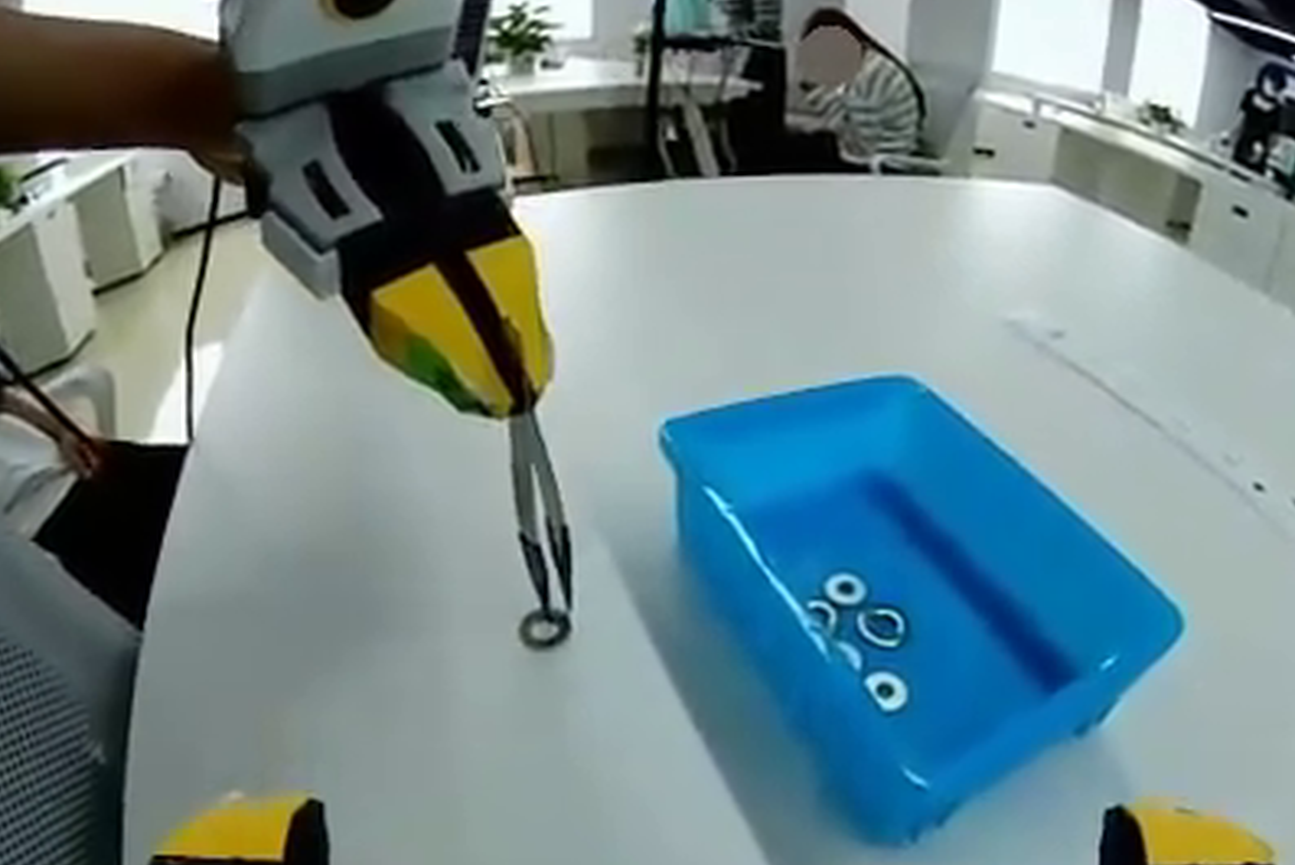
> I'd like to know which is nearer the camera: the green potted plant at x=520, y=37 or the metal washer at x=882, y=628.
The metal washer
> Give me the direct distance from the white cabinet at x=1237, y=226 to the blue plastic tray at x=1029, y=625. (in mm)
About 2538 millimetres
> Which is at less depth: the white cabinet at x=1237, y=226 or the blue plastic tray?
The blue plastic tray
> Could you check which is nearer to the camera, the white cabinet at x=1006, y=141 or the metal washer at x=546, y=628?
The metal washer
